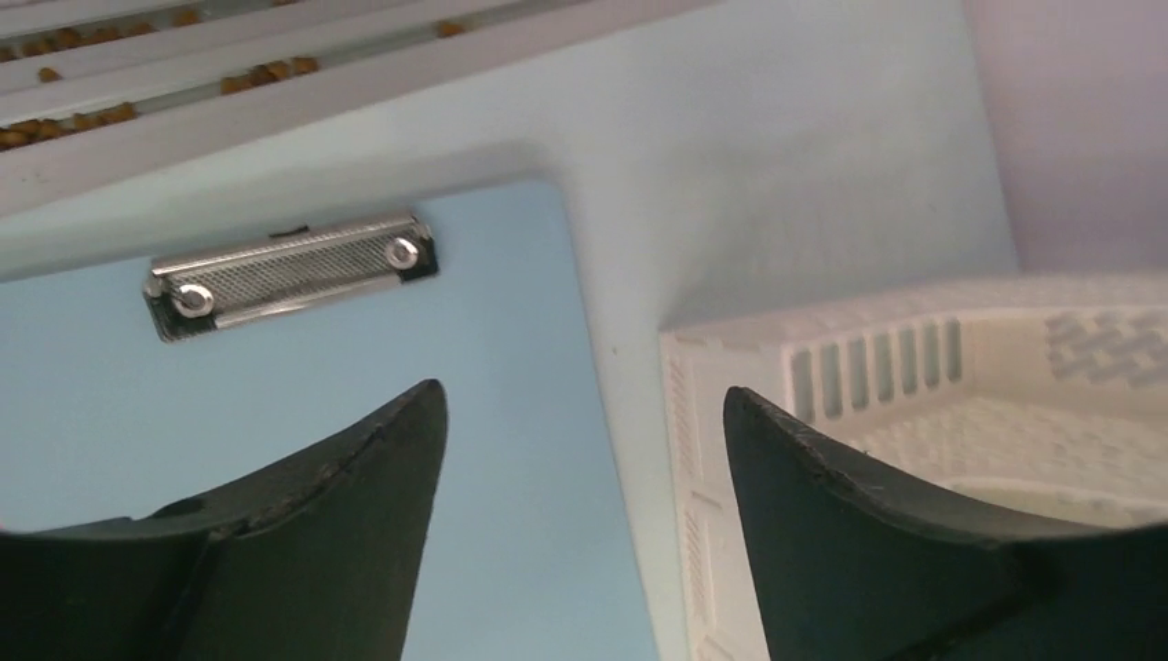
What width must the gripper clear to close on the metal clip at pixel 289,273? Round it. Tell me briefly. Approximately 0.03 m.
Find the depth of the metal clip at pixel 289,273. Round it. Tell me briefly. 0.21 m, roughly.
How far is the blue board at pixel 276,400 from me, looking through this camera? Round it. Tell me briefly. Close to 0.23 m.
